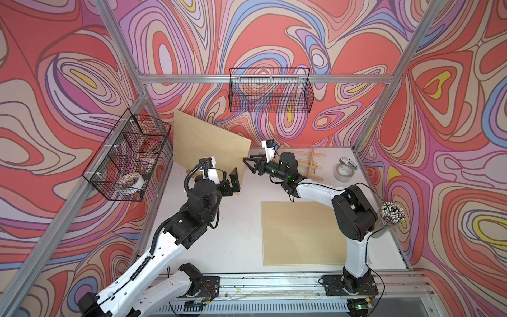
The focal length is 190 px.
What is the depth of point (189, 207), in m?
0.508
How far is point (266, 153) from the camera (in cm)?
77.8
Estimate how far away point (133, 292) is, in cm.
40.0
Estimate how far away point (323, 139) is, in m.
1.231
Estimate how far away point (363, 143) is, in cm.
119.7
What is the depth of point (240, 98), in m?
1.016
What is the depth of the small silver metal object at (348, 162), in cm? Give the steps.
Endpoints: (340, 158), (357, 166)
Physical size ≈ 10.3 cm
Apparent size = sqrt((357 - 340)^2 + (166 - 158)^2) = 19 px
Distance = focal length * physical size / apparent size = 190 * 10.3 / 19 = 103.0 cm
